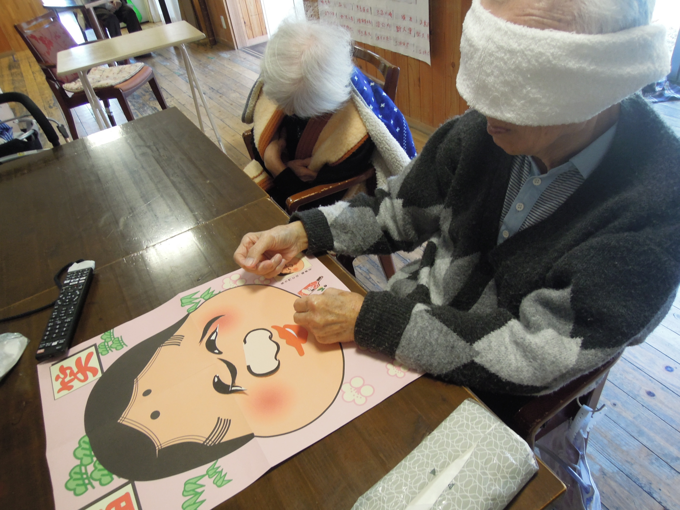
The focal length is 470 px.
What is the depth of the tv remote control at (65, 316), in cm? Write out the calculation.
Opposite edges: (87, 260), (49, 357)
Physical size across the view: about 19.4 cm
Apparent size = sqrt((87 - 49)^2 + (357 - 260)^2) = 104 px
Distance from the camera = focal length * physical size / apparent size = 470 * 19.4 / 104 = 87.7 cm
